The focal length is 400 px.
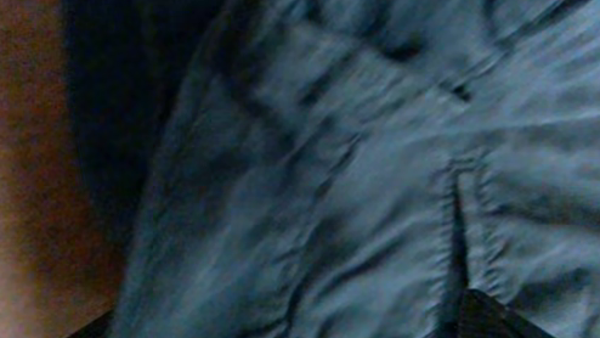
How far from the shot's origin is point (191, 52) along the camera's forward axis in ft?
0.307

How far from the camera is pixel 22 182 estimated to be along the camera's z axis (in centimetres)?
8.2

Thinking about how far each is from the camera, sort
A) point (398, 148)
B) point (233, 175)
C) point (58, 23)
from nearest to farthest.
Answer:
point (58, 23)
point (233, 175)
point (398, 148)

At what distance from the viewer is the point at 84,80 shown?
84mm

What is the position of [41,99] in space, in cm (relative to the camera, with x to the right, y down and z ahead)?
(-5.2, -1.4, 8.1)

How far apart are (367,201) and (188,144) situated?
5.8cm

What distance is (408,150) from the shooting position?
12.9 cm

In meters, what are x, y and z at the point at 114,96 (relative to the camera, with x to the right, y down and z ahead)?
(-0.041, -0.016, 0.088)

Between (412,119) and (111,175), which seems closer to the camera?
(111,175)

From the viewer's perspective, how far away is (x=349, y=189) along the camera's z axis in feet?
0.396

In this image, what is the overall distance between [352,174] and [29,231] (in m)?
0.083

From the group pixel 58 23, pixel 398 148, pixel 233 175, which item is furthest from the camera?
pixel 398 148

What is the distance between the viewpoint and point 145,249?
8.9cm

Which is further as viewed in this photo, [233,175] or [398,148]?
[398,148]

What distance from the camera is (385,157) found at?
12.5 cm

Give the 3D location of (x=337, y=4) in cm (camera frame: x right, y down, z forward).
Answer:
(1.0, -4.6, 11.0)

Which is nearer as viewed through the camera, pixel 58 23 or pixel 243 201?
pixel 58 23

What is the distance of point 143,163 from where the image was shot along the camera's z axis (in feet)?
0.299

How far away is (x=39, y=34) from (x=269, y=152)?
0.183 feet

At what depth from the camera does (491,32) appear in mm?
133

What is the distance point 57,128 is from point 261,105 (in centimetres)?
4.6

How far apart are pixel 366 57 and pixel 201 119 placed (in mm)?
50
